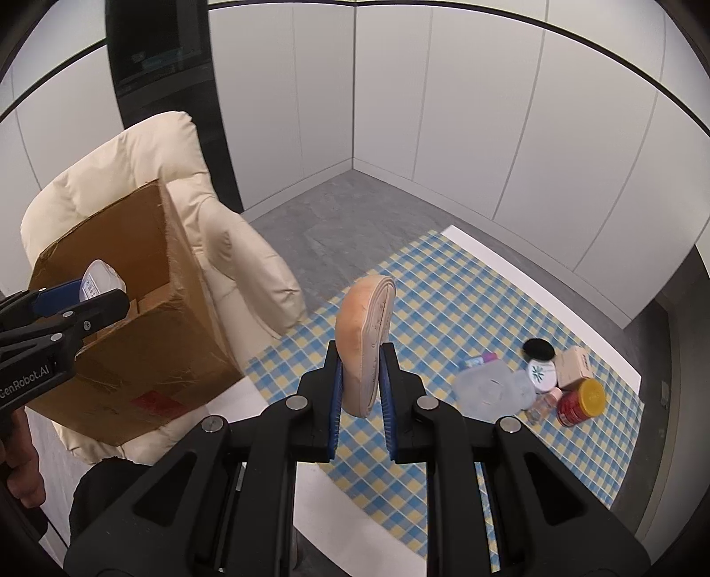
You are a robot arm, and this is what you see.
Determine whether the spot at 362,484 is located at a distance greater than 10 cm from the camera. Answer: Yes
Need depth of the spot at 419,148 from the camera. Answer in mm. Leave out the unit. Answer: 1209
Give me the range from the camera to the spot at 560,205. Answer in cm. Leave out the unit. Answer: 86.5
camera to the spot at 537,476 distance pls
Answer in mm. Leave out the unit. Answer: 43
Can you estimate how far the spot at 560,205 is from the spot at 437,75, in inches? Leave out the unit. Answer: 29.7
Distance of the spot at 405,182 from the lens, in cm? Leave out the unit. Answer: 140.1
